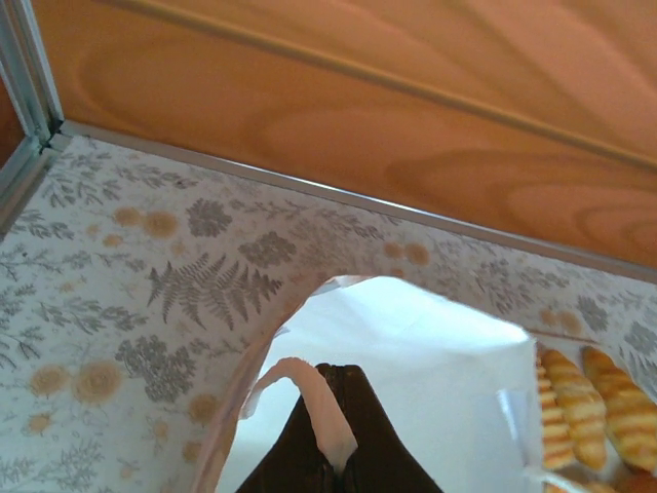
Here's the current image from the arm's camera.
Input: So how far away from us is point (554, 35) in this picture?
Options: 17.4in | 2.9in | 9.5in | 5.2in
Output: 17.4in
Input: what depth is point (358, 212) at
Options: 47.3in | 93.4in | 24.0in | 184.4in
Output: 24.0in
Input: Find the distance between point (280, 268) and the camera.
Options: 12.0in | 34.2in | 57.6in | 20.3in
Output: 20.3in
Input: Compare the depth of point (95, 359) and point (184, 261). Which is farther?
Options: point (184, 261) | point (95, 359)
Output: point (184, 261)
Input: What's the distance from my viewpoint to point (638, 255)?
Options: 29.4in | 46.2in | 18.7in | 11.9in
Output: 29.4in
